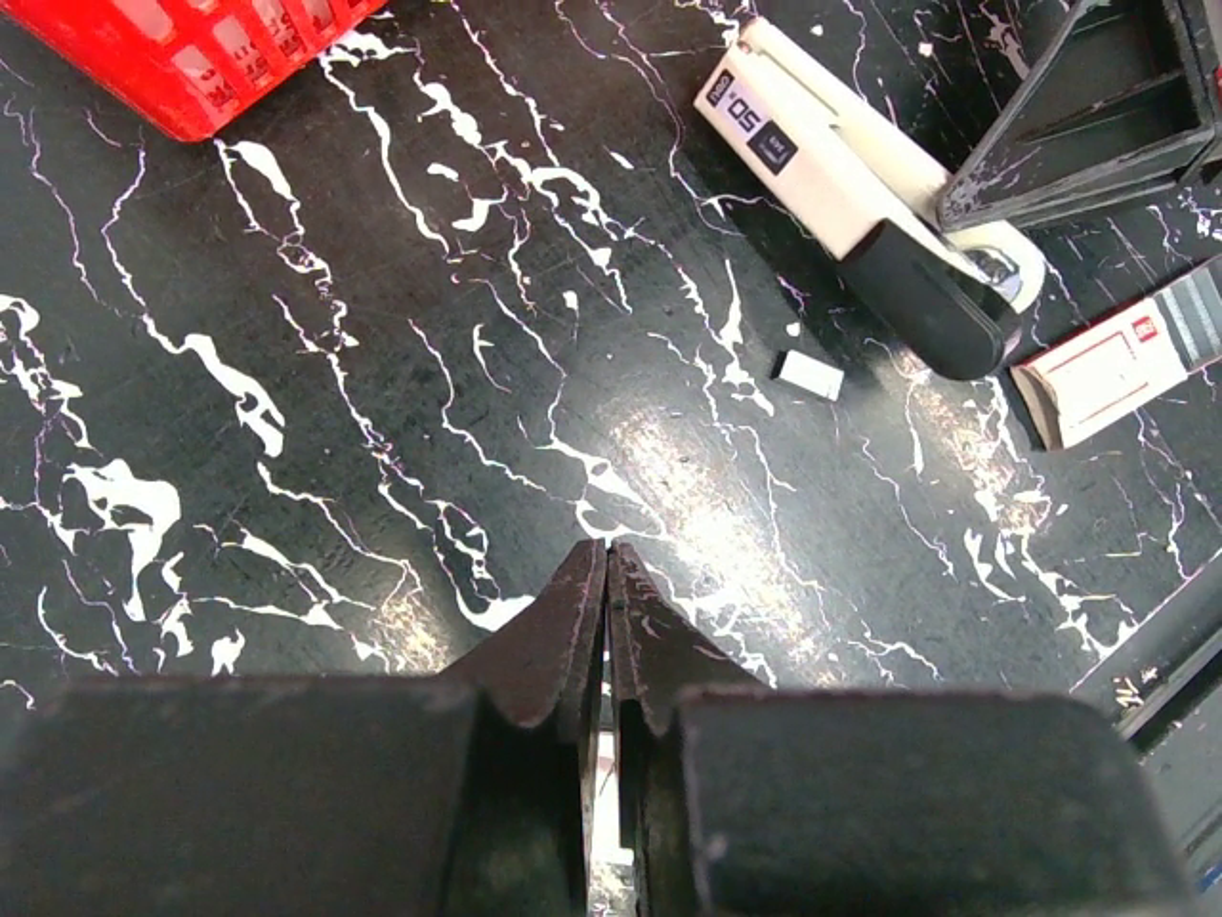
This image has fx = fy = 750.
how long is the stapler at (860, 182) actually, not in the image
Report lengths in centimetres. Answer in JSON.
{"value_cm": 14.4}

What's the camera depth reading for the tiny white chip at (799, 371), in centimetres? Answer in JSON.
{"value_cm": 29.7}

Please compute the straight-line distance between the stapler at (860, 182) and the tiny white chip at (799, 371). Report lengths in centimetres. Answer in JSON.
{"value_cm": 7.4}

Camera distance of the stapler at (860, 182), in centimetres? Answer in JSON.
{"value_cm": 25.5}

